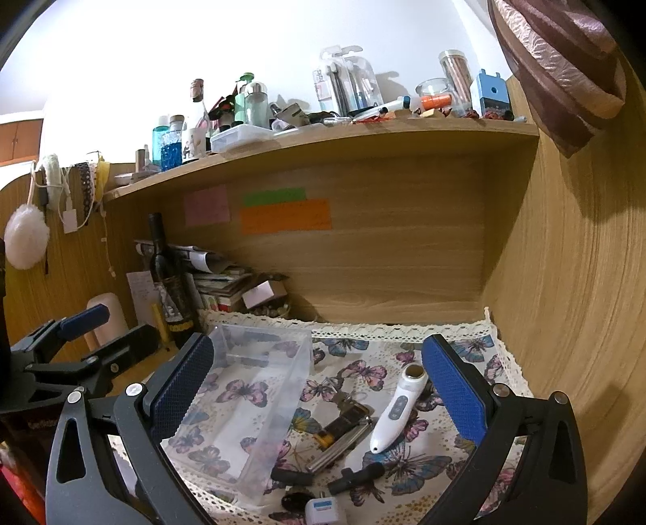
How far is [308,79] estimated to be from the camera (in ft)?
1.40

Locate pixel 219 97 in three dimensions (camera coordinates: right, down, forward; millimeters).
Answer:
(-247, -433, 487)

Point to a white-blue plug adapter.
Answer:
[323, 511]

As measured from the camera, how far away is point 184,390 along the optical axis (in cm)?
7.5

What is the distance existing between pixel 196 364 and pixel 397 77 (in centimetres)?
55.9

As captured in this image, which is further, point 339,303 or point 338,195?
point 339,303

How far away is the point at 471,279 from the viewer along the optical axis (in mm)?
440

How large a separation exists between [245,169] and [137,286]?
37.6 centimetres

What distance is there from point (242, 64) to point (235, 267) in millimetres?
520

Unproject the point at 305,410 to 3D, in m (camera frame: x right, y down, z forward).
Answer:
(-0.016, 0.191, 0.297)

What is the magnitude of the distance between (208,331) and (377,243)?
0.41m

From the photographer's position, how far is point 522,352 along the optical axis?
0.24 m

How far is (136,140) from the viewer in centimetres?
59.4

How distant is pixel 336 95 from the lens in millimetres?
373

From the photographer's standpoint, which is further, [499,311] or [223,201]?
[223,201]

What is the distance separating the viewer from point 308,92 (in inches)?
17.20

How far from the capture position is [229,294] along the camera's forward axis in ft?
1.60

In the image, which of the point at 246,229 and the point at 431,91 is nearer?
the point at 431,91

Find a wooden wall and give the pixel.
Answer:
(565, 303)
